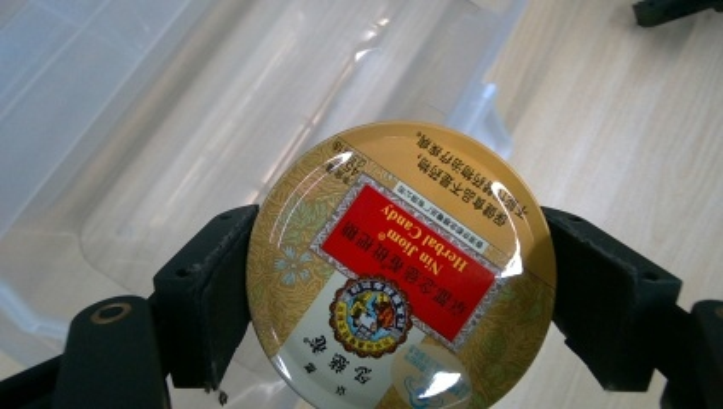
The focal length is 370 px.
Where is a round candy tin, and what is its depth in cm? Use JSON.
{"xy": [399, 285], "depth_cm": 7.9}
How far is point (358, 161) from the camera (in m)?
0.081
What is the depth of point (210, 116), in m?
0.263
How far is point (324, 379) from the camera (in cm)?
7.7
